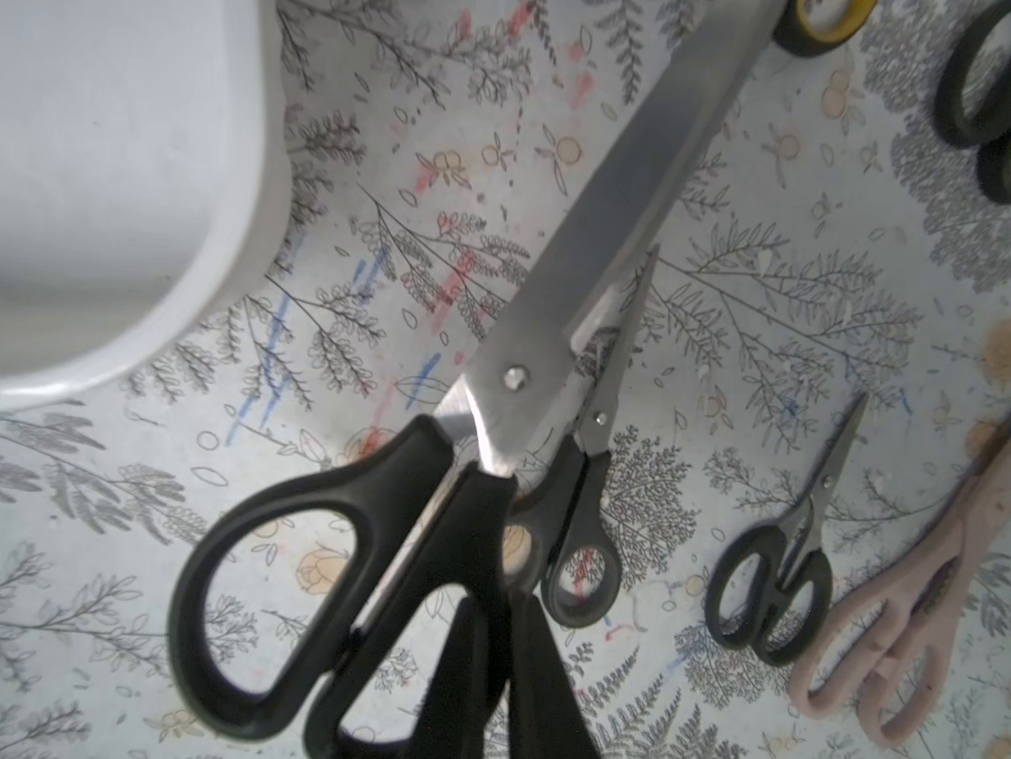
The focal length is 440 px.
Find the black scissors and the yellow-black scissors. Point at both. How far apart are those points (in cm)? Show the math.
Black scissors: at (785, 571), depth: about 19.3 cm
Yellow-black scissors: at (802, 38), depth: about 15.3 cm
Offset across the image: about 19.1 cm
Depth offset = 19.3 - 15.3 = 4.0 cm
Total distance = sqrt(offset across the image^2 + depth offset^2) = sqrt(19.1^2 + 4.0^2) = 19.5 cm
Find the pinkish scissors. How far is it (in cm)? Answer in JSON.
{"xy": [920, 587], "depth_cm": 20.4}
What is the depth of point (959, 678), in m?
0.228
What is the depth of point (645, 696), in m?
0.192
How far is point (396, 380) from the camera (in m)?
0.153
